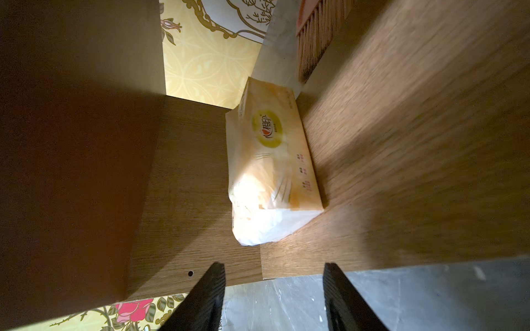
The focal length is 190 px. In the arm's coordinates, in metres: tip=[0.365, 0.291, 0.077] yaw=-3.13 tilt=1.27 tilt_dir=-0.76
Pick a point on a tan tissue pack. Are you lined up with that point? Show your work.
Tan tissue pack: pixel (273, 190)
Where the gripper would land, going straight down: (348, 264)
Offset right in the image: about -0.021 m
Offset up in the image: about 0.043 m
Image right, in the arm's axes = (cos(yaw), sin(yaw)) = (cos(-3.13), sin(-3.13)) = (-1.000, -0.012)
Image up, in the arm's axes = (-sin(yaw), cos(yaw)) = (0.012, -1.000)
Move = offset right * image right + offset up * image up = -0.021 * (-1.000, -0.012) + 0.043 * (0.012, -1.000) = (0.022, -0.043) m
Goal = tip + move = (0.365, 0.291) + (0.022, -0.043) = (0.387, 0.248) m
Length of the move = sqrt(0.022^2 + (-0.043)^2) = 0.048 m
Lined up (within 0.02 m)? 0.048 >= 0.02, so no
